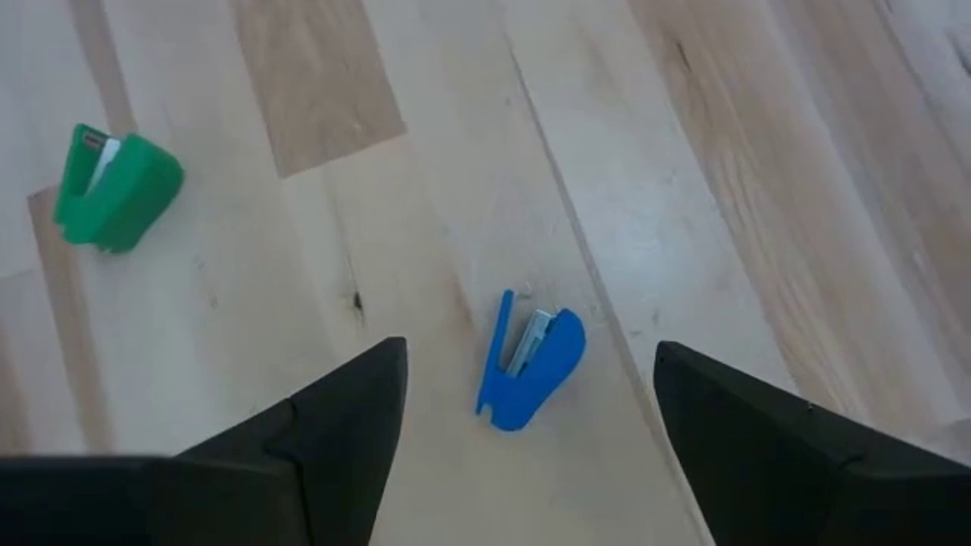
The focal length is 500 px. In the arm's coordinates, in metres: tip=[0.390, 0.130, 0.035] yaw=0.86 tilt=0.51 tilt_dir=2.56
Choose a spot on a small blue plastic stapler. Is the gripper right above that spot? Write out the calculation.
Small blue plastic stapler: pixel (525, 361)
Going straight down, the gripper lands at: (531, 356)
Gap right in the picture ≈ -0.002 m
Gap up in the picture ≈ -0.001 m
Picture right, in the arm's axes = (cos(yaw), sin(yaw)) = (cos(0.86), sin(0.86)) = (0.652, 0.758)
Picture up, in the arm's axes = (-sin(yaw), cos(yaw)) = (-0.758, 0.652)
Move = gap right × picture right + gap up × picture up = -0.002 × (0.652, 0.758) + (-0.001) × (-0.758, 0.652) = (-0.001, -0.002) m
New position = tip + move = (0.390, 0.130) + (-0.001, -0.002) = (0.389, 0.128) m
Distance to move = √((-0.001)² + (-0.002)²) = 0.002 m
Lined up (within 0.02 m)? 0.002 < 0.02, so yes
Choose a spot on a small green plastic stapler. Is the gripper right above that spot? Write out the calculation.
Small green plastic stapler: pixel (116, 187)
Going straight down, the gripper lands at: (531, 356)
Gap right in the picture ≈ -0.130 m
Gap up in the picture ≈ 0.051 m
Picture right, in the arm's axes = (cos(yaw), sin(yaw)) = (cos(0.86), sin(0.86)) = (0.652, 0.758)
Picture up, in the arm's axes = (-sin(yaw), cos(yaw)) = (-0.758, 0.652)
Move = gap right × picture right + gap up × picture up = -0.130 × (0.652, 0.758) + 0.051 × (-0.758, 0.652) = (-0.123, -0.065) m
New position = tip + move = (0.390, 0.130) + (-0.123, -0.065) = (0.267, 0.065) m
Distance to move = √((-0.123)² + (-0.065)²) = 0.139 m
Lined up (within 0.02 m)? 0.139 ≥ 0.02, so no
